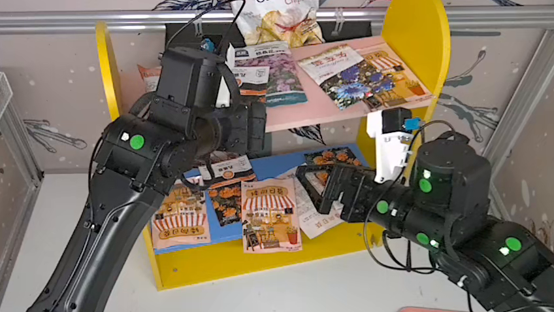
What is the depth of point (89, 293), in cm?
46.2
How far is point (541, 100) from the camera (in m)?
1.066
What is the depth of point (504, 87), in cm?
113.9
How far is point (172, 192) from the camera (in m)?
0.995
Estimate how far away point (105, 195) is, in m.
0.474
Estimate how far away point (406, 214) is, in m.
0.553
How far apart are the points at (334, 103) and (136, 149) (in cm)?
40.1
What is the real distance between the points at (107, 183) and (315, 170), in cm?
26.2
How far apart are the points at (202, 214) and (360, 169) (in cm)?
44.0
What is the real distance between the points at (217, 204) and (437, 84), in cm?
46.2
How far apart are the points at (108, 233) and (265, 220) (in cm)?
50.9
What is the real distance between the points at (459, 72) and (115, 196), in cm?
95.1
